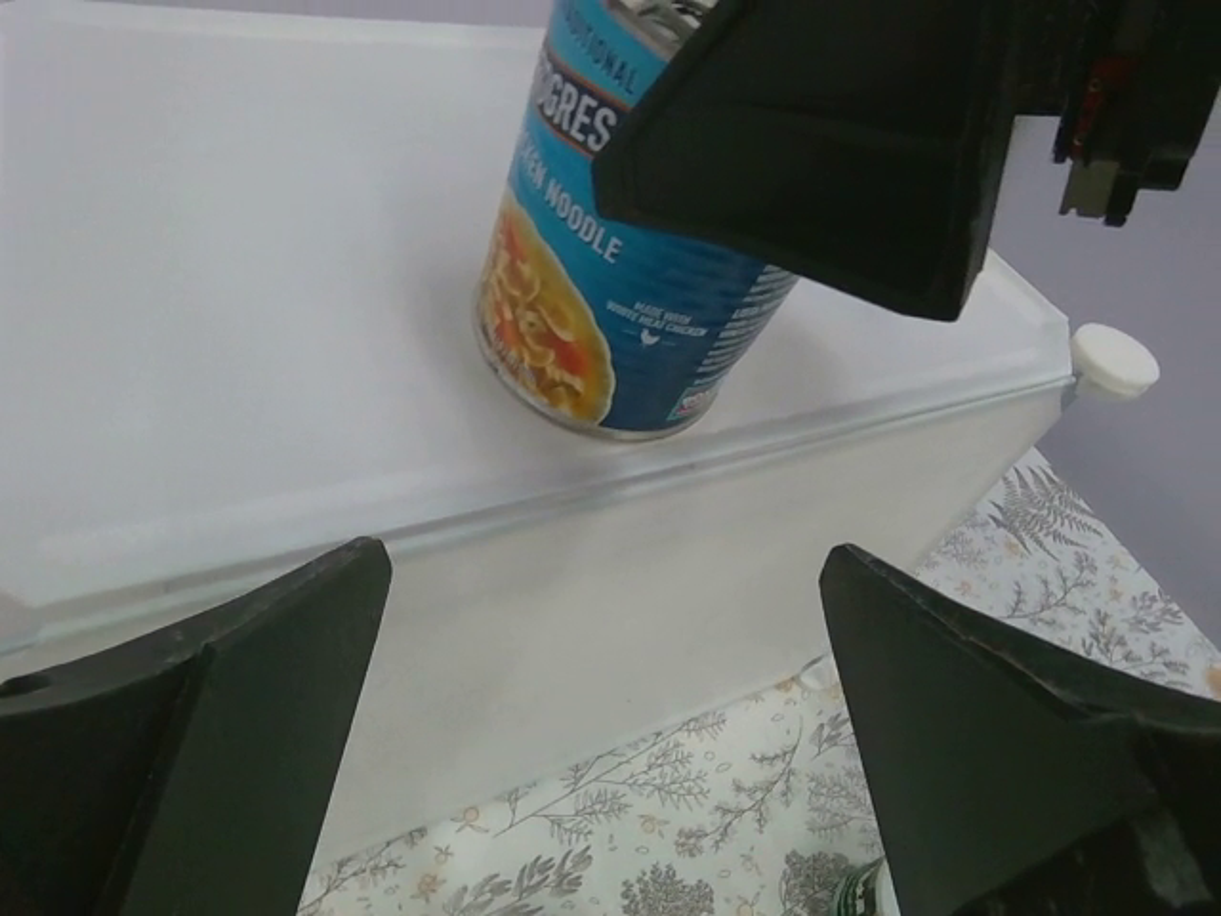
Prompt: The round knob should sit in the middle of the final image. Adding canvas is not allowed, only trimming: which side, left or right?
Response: Left.

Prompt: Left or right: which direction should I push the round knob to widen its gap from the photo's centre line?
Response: Right.

